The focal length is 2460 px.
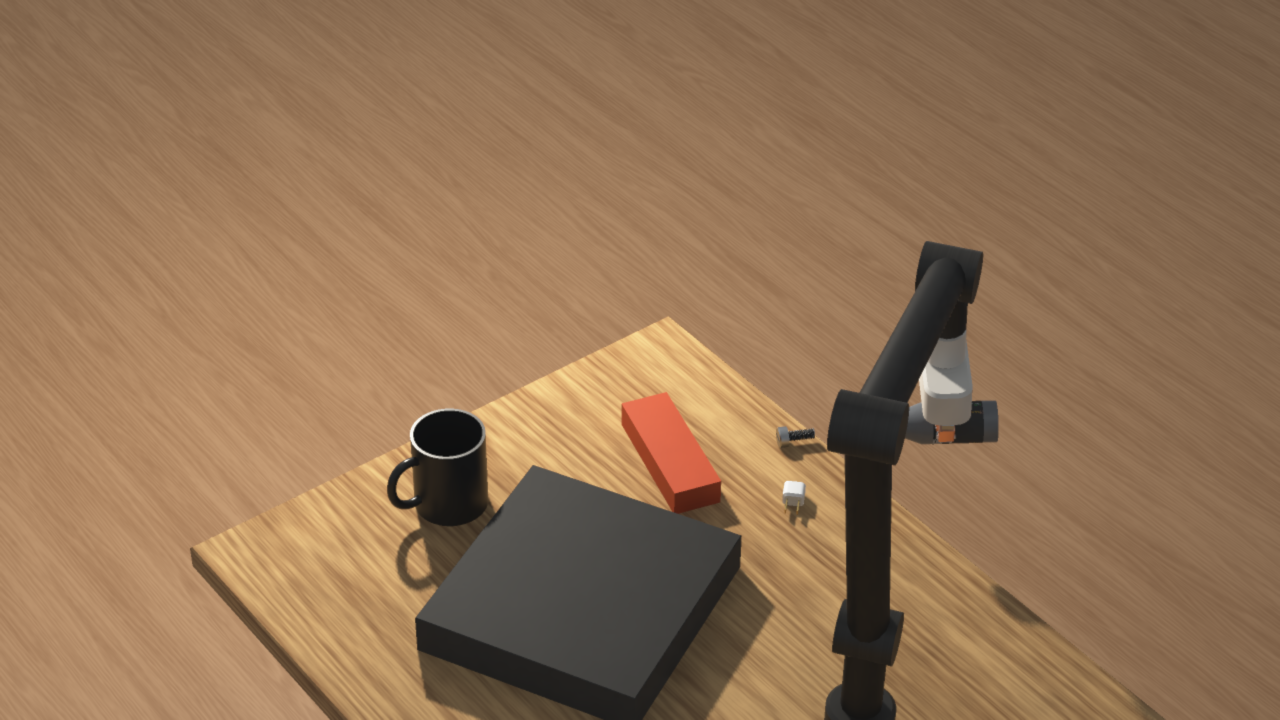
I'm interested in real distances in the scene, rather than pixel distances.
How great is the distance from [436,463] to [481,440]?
5.3 cm

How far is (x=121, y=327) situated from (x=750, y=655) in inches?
70.53

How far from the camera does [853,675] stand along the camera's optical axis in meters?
2.315

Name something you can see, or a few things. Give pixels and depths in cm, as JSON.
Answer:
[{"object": "box", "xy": [580, 595], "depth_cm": 245.4}, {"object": "mug", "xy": [445, 468], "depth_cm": 254.3}]

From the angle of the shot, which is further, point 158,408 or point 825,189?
point 825,189

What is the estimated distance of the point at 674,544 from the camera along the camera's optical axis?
251.0 centimetres

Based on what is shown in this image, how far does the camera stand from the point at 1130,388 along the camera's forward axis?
385.0 centimetres

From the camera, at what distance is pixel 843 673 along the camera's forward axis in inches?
91.93

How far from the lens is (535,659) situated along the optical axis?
2.387 meters

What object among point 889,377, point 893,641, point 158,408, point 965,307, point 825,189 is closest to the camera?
point 889,377

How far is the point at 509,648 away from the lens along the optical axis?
2398 millimetres

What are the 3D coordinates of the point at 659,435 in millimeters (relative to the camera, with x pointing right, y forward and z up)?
(21, 2662, -82)

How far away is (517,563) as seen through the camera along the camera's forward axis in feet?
8.161

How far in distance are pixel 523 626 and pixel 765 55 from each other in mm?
2326

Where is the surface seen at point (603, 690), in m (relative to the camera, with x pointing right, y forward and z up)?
(-0.035, 2.363, -0.317)

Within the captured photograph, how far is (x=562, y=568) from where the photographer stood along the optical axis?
2483mm

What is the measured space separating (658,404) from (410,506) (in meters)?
0.305

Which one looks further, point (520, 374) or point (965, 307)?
point (520, 374)
